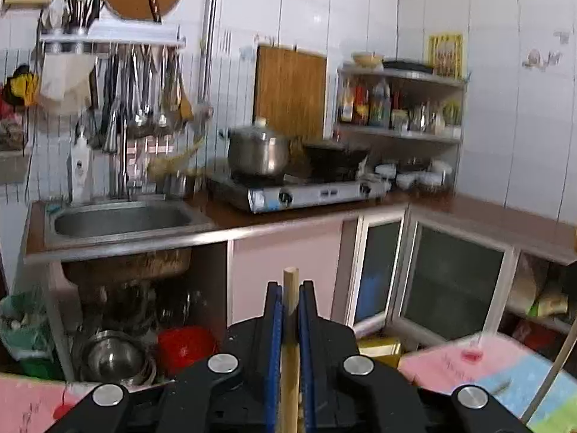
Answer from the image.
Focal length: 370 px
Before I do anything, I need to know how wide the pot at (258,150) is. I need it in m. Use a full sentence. The pot at (258,150) is roughly 0.228 m across.
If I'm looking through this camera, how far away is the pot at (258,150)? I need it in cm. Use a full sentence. The camera is separated from the pot at (258,150) by 133.1 cm.
